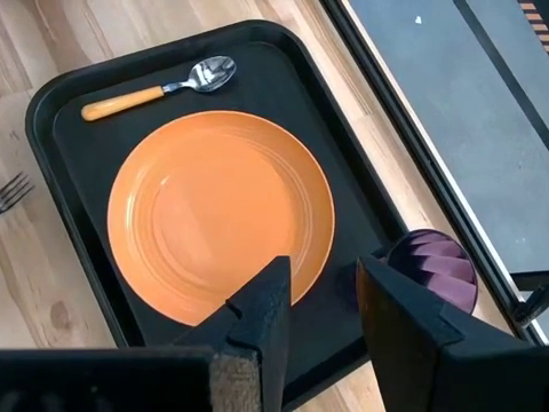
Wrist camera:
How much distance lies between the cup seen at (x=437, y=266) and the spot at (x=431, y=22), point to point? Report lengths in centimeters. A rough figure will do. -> 176
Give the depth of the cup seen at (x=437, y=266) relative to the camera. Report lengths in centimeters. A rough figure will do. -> 33
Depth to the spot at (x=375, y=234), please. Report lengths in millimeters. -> 479
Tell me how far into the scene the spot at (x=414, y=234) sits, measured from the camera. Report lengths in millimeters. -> 314
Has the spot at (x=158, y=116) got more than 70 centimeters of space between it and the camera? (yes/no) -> no
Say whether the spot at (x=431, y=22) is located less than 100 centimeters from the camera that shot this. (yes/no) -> no
